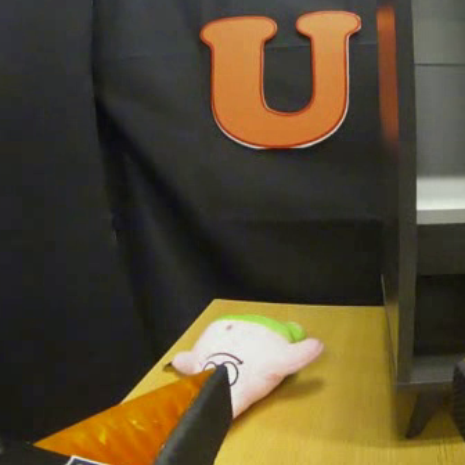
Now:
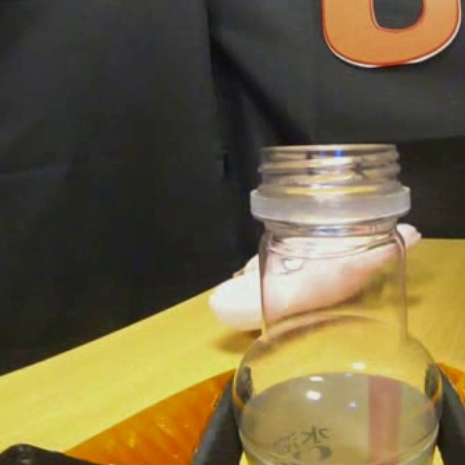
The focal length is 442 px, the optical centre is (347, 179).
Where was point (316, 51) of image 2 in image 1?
[204, 126]
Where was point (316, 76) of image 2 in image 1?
[203, 152]
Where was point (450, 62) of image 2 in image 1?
[333, 148]
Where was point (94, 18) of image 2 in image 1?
out of view
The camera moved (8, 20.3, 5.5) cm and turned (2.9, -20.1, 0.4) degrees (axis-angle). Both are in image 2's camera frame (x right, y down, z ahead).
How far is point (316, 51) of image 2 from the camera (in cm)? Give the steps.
Same point in image 1: (204, 126)
Lens distortion: too large to triangulate
Estimated depth ≈ 80.2 cm
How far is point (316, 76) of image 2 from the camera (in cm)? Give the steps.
Same point in image 1: (203, 152)
Lens distortion: too large to triangulate
Estimated depth ≈ 80.5 cm
